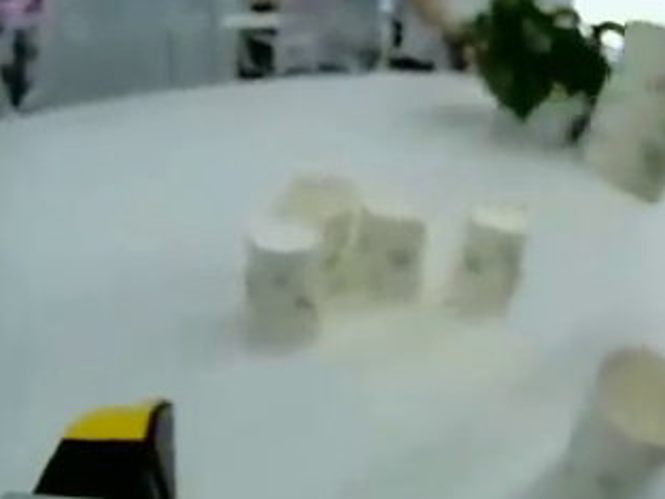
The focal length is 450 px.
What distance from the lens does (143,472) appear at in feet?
0.27

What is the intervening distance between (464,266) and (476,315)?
48 mm

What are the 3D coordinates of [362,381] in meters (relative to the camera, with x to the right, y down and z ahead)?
(0.019, 0.094, 0.314)

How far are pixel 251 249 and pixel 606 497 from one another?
0.909 feet

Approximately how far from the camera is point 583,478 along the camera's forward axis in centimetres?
20.1

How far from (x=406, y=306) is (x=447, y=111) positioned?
0.70 metres

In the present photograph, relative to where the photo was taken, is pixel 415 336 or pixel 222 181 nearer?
pixel 415 336

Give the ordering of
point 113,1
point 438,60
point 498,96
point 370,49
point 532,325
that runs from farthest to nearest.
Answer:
point 370,49
point 438,60
point 113,1
point 498,96
point 532,325

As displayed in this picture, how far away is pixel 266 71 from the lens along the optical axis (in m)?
2.66

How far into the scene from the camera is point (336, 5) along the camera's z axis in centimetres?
255.5

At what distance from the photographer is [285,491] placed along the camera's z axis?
23.7cm

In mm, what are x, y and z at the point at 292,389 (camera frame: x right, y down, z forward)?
(-30, 97, 305)

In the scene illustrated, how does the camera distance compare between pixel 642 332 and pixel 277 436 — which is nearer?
pixel 277 436

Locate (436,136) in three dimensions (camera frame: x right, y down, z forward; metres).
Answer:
(0.188, -0.206, 0.796)

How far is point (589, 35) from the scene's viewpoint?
63.7 cm

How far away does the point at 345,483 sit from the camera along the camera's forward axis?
0.24m

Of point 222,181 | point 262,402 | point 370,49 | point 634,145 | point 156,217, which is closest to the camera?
point 634,145

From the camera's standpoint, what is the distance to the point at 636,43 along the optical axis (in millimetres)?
166

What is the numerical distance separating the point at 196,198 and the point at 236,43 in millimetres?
2470

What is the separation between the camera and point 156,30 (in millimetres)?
949

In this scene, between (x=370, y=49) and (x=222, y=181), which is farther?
(x=370, y=49)

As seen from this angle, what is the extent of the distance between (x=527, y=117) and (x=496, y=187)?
0.26 m

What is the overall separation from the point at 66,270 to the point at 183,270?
0.13 metres
